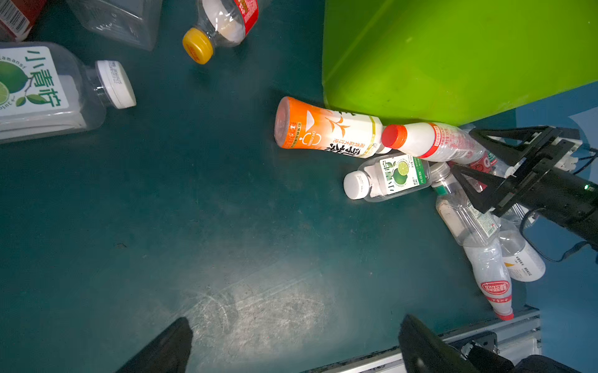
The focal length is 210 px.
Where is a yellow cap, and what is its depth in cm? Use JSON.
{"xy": [196, 42], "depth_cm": 22.7}
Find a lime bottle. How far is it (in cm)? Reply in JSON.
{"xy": [57, 95], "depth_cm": 18.3}
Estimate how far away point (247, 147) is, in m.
0.286
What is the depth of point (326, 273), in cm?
32.3
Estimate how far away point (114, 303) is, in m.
0.225
